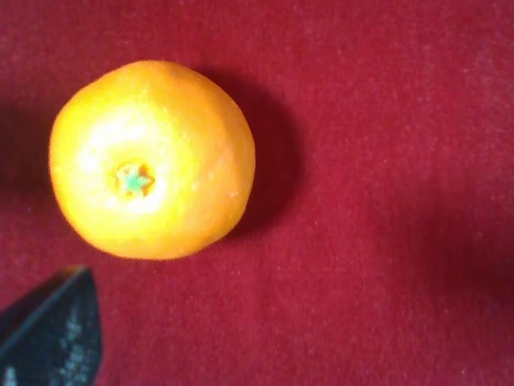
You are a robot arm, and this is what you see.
Measure the sideways offset of the orange at [153, 145] from the jaws. Report lengths in centimeters.
5.6 cm left
How far forward along the gripper's pointing direction does the orange at [153, 145] sit relative to the gripper's fingertips (centimeters)?
9.0 cm
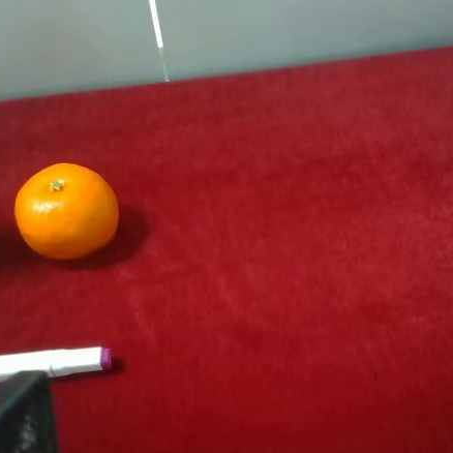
Measure the sideways offset of the orange at [67, 212] from the jaws. Report lengths in centimeters.
14.9 cm left
How far forward along the gripper's pointing direction does the orange at [67, 212] sit relative to the gripper's fingertips (centimeters)?
33.3 cm
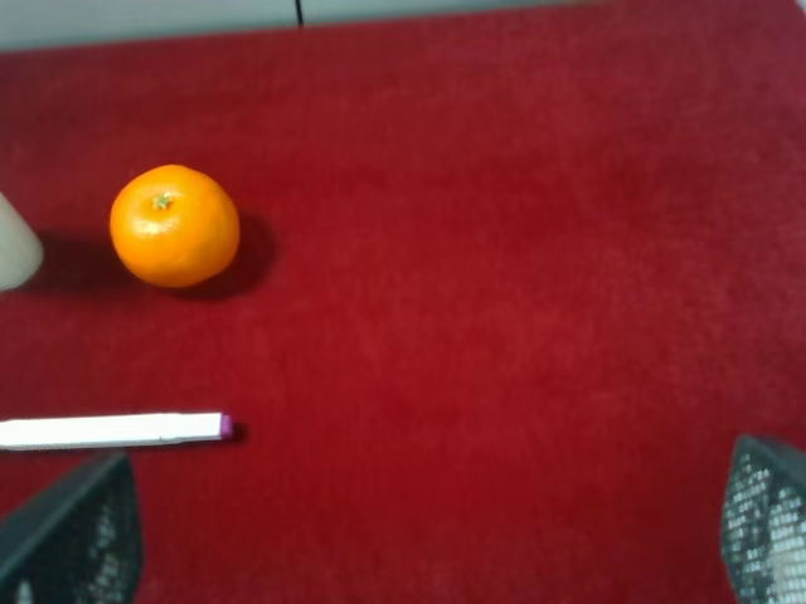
Measure the sideways offset of the orange at [174, 229] from the jaws. Report lengths in centimeters.
13.4 cm left
How far forward along the gripper's pointing direction does the orange at [174, 229] sit relative to the gripper's fingertips (centimeters)?
32.7 cm
